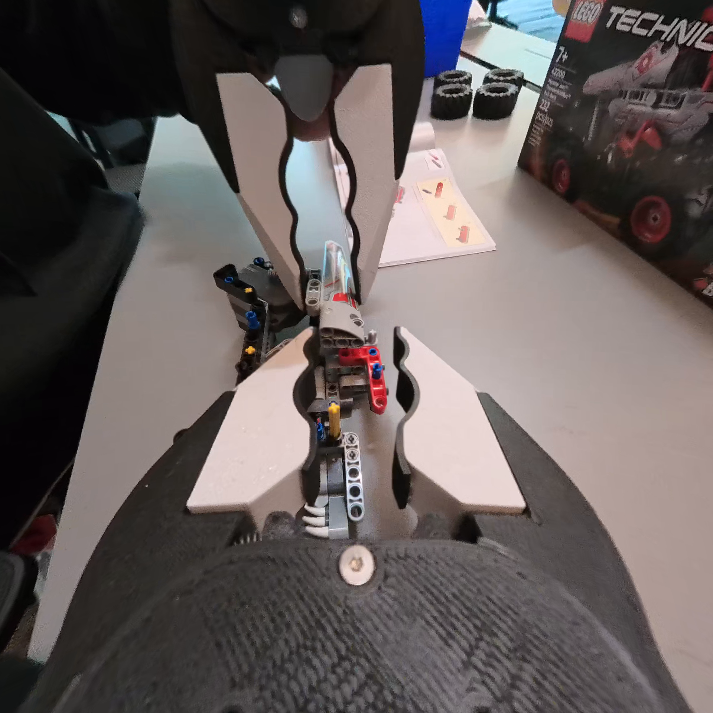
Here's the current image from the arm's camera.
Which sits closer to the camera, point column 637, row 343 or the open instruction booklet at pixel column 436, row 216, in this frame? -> point column 637, row 343
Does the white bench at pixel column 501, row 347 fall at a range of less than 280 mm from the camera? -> Yes
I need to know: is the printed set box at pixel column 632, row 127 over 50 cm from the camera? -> No
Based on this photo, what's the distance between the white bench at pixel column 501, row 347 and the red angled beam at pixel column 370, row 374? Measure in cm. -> 10.4
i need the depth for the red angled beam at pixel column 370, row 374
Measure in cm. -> 16.3
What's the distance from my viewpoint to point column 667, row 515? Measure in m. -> 0.145
